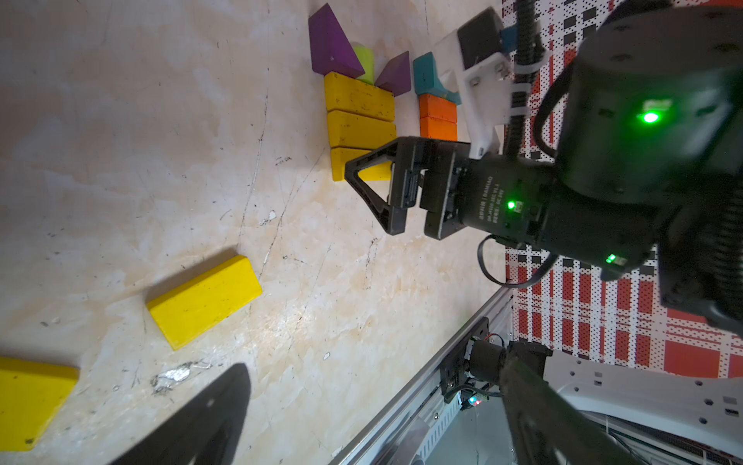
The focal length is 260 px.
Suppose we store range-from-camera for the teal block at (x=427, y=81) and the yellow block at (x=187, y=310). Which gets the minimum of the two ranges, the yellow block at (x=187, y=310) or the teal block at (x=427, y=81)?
the yellow block
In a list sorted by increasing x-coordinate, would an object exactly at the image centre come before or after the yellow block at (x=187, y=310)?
after
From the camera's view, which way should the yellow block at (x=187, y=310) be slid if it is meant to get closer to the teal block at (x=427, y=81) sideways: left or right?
right
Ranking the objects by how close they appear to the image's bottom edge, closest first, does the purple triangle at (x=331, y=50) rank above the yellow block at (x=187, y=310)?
no
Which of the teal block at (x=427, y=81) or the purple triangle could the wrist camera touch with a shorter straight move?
the purple triangle
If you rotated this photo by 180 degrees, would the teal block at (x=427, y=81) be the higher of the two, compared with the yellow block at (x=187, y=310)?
no
